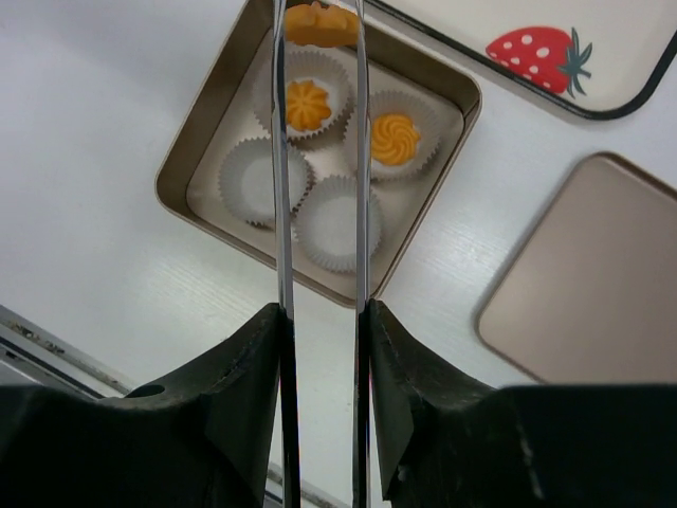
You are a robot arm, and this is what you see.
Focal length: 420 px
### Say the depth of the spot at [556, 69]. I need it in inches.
~13.0 in

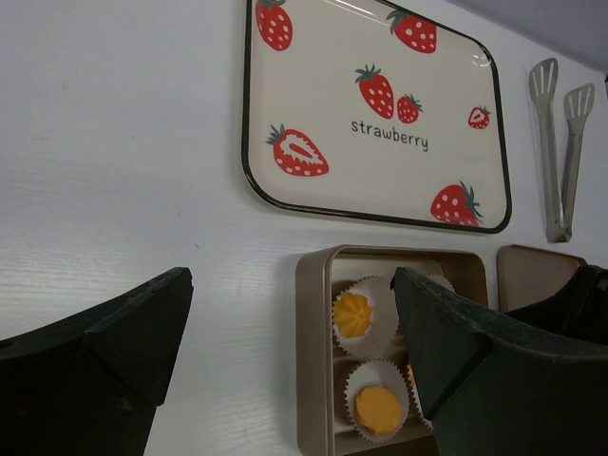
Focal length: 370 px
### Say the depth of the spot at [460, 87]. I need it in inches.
~18.9 in

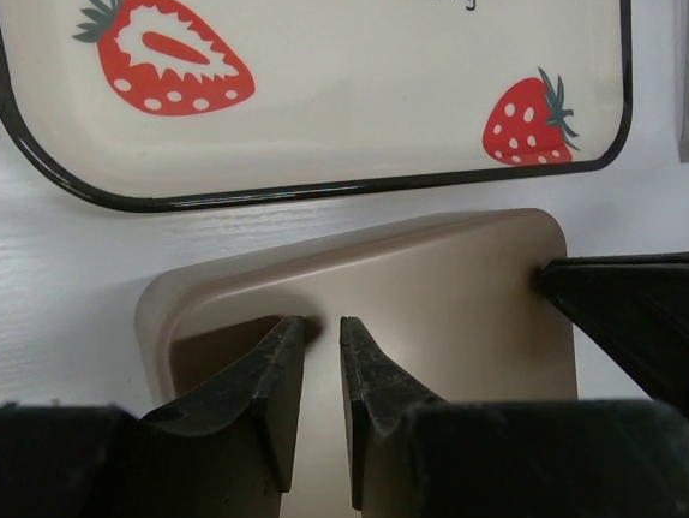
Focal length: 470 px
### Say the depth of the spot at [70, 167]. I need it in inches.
~6.6 in

